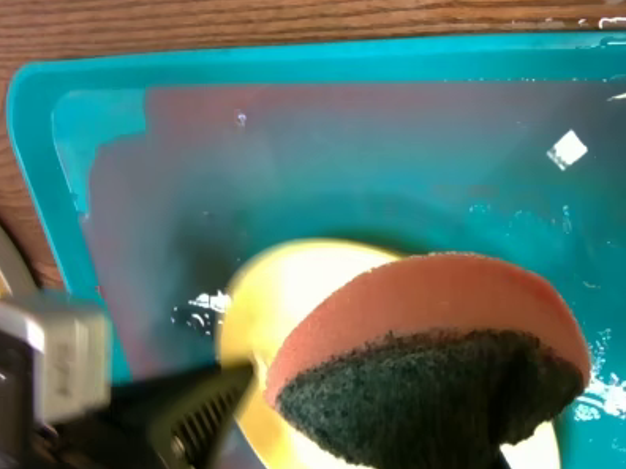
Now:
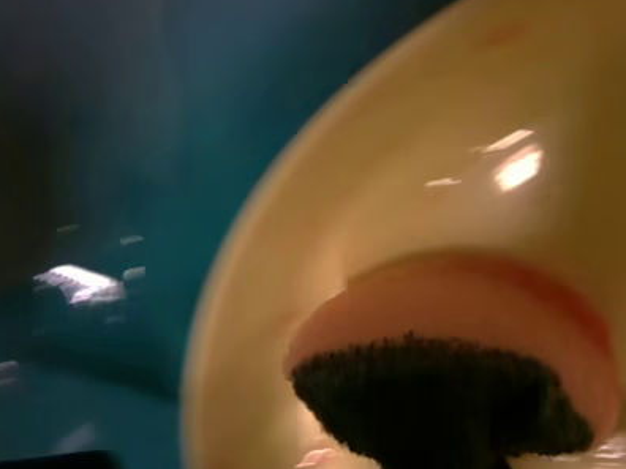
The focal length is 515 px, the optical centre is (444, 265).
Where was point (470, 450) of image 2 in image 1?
on the gripper
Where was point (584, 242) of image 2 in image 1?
[381, 241]
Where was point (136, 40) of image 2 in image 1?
[228, 185]
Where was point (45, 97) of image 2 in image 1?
[199, 207]
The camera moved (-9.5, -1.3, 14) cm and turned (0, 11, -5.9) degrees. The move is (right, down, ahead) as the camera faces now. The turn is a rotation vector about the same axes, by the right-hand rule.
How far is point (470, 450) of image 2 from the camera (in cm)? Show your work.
Same point in image 1: it moves with the camera, so can't triangulate
Depth by eye ≈ 7.1 cm
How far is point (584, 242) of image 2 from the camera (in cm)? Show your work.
Same point in image 1: (381, 241)
Lens distortion: small
Corrected for the turn = (381, 241) rotated by (0, -11, 5.9) degrees = (280, 228)
Shift in x = 280 − 584 = -304 px
Pixels from centre = 280 − 444 = -164 px
Depth = (focal length × move right − pixels from centre × move ahead) / shift = (515 × (-9.5) − (-164) × 14) / (-304) = (-4892.5 − (-2296)) / (-304) = -2596.5 / (-304) = 8.5 cm
